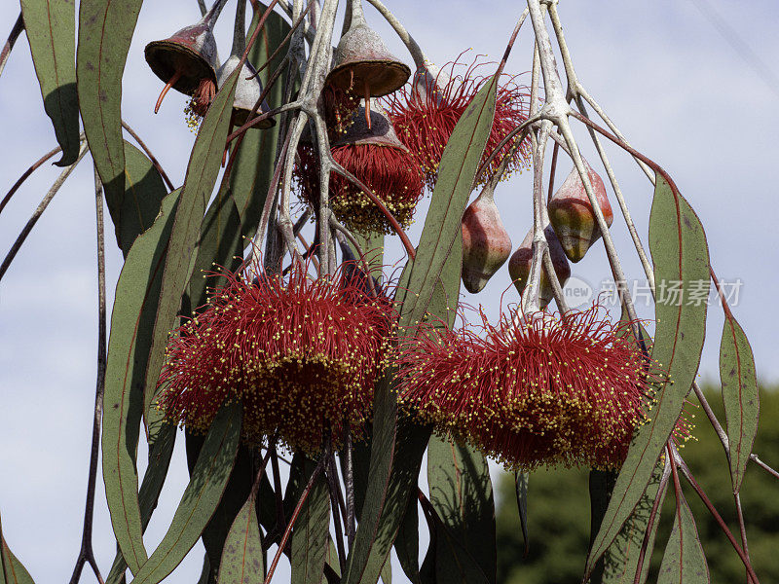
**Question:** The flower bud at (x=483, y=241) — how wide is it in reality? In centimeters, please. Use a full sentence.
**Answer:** The width across the flower bud at (x=483, y=241) works out to 1.2 cm.

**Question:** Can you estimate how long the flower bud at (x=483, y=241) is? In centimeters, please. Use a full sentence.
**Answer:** Based on the photo, the length of the flower bud at (x=483, y=241) is estimated at 2.6 cm.

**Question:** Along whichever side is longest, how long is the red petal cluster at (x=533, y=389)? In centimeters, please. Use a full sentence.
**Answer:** The physical length of the red petal cluster at (x=533, y=389) comes to roughly 4.9 cm.

